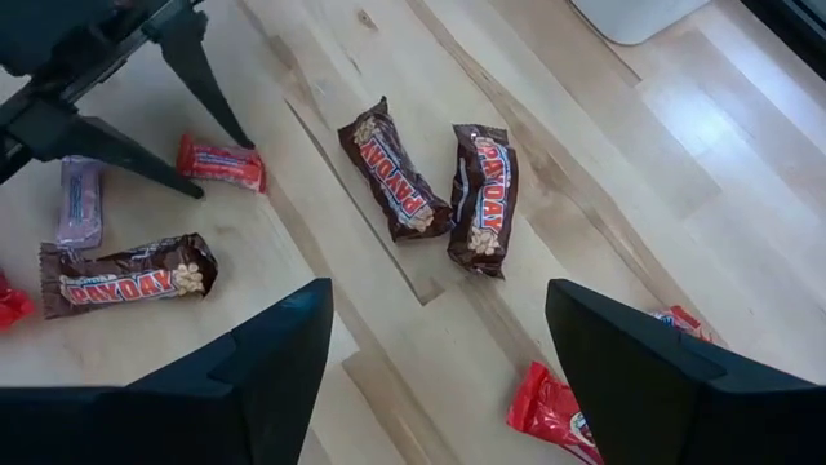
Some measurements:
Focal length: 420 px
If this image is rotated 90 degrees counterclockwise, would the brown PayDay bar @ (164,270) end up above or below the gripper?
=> below
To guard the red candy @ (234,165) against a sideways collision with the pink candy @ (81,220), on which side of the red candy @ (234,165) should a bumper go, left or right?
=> left
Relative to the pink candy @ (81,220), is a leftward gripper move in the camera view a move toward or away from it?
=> toward
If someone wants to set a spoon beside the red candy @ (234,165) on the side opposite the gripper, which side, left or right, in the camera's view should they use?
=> left
